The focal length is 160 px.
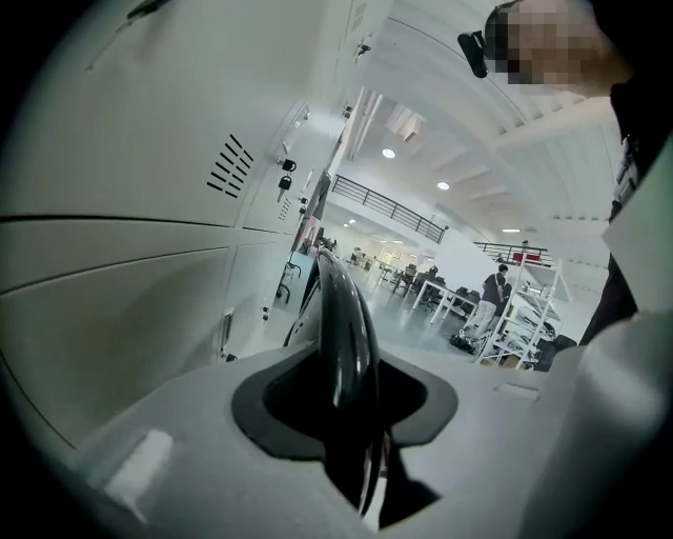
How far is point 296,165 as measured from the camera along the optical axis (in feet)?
0.853

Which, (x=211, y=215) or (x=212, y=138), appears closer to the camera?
(x=212, y=138)

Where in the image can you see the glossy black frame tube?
(347,338)

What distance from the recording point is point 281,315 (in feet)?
4.299

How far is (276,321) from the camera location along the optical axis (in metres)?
1.310

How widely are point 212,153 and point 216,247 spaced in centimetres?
11.8

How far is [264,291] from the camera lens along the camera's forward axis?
552 millimetres

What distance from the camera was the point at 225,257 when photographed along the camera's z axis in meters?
0.212

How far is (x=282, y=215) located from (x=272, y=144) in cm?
23.6

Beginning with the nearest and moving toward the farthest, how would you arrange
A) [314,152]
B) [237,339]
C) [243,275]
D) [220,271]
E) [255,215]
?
[220,271] < [255,215] < [243,275] < [237,339] < [314,152]

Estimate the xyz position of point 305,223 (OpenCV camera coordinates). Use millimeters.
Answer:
(-350, -436, 1619)

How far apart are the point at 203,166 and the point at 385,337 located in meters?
1.825

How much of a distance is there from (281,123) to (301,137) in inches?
4.59

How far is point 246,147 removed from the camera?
14.9 cm

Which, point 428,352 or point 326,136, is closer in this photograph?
point 326,136

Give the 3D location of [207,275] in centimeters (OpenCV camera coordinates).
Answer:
(-17.6, 1.4, 17.7)

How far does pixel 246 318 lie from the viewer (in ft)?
1.391

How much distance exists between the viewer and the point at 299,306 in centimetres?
151.1
